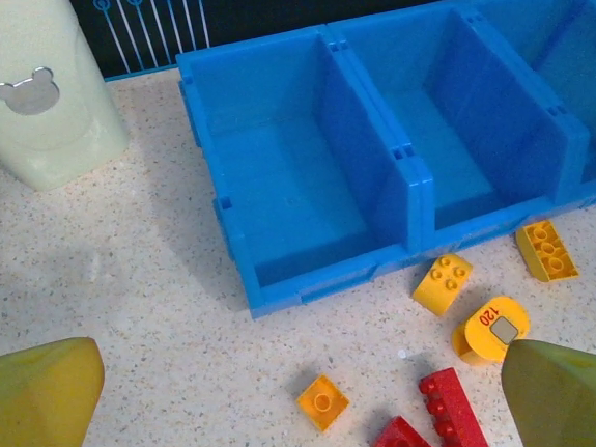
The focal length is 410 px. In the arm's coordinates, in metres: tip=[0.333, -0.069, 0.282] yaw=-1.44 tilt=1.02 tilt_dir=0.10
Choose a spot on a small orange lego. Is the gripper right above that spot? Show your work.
Small orange lego: pixel (322, 402)
Where the gripper would land: (284, 430)
Offset right in the picture ≈ 0.030 m
Offset up in the picture ≈ 0.019 m
Picture right, in the arm's axes = (cos(yaw), sin(yaw)) = (cos(-1.44), sin(-1.44)) = (0.130, -0.991)
Picture up, in the arm's axes = (-sin(yaw), cos(yaw)) = (0.991, 0.130)
Move = offset right · picture right + offset up · picture up = 0.030 · (0.130, -0.991) + 0.019 · (0.991, 0.130) = (0.023, -0.027) m
New position = tip + move = (0.333, -0.069) + (0.023, -0.027) = (0.356, -0.096) m
Distance to move = √(0.023² + (-0.027)²) = 0.035 m
Lined up (within 0.02 m)? 0.035 ≥ 0.02, so no
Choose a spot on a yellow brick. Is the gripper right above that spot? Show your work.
Yellow brick: pixel (447, 276)
Where the gripper would land: (284, 430)
Offset right in the picture ≈ 0.147 m
Offset up in the picture ≈ 0.128 m
Picture right, in the arm's axes = (cos(yaw), sin(yaw)) = (cos(-1.44), sin(-1.44)) = (0.130, -0.991)
Picture up, in the arm's axes = (-sin(yaw), cos(yaw)) = (0.991, 0.130)
Move = offset right · picture right + offset up · picture up = 0.147 · (0.130, -0.991) + 0.128 · (0.991, 0.130) = (0.146, -0.129) m
New position = tip + move = (0.333, -0.069) + (0.146, -0.129) = (0.479, -0.198) m
Distance to move = √(0.146² + (-0.129)²) = 0.195 m
Lined up (within 0.02 m)? 0.195 ≥ 0.02, so no
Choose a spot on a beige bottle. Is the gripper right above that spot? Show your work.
Beige bottle: pixel (37, 102)
Where the gripper would land: (284, 430)
Offset right in the picture ≈ -0.222 m
Offset up in the picture ≈ 0.241 m
Picture right, in the arm's axes = (cos(yaw), sin(yaw)) = (cos(-1.44), sin(-1.44)) = (0.130, -0.991)
Picture up, in the arm's axes = (-sin(yaw), cos(yaw)) = (0.991, 0.130)
Move = offset right · picture right + offset up · picture up = -0.222 · (0.130, -0.991) + 0.241 · (0.991, 0.130) = (0.210, 0.251) m
New position = tip + move = (0.333, -0.069) + (0.210, 0.251) = (0.543, 0.182) m
Distance to move = √(0.210² + 0.251²) = 0.327 m
Lined up (within 0.02 m)? 0.327 ≥ 0.02, so no
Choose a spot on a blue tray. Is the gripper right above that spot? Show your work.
Blue tray: pixel (373, 145)
Where the gripper would land: (284, 430)
Offset right in the picture ≈ 0.071 m
Offset up in the picture ≈ 0.215 m
Picture right, in the arm's axes = (cos(yaw), sin(yaw)) = (cos(-1.44), sin(-1.44)) = (0.130, -0.991)
Picture up, in the arm's axes = (-sin(yaw), cos(yaw)) = (0.991, 0.130)
Move = offset right · picture right + offset up · picture up = 0.071 · (0.130, -0.991) + 0.215 · (0.991, 0.130) = (0.222, -0.042) m
New position = tip + move = (0.333, -0.069) + (0.222, -0.042) = (0.555, -0.111) m
Distance to move = √(0.222² + (-0.042)²) = 0.226 m
Lined up (within 0.02 m)? 0.226 ≥ 0.02, so no
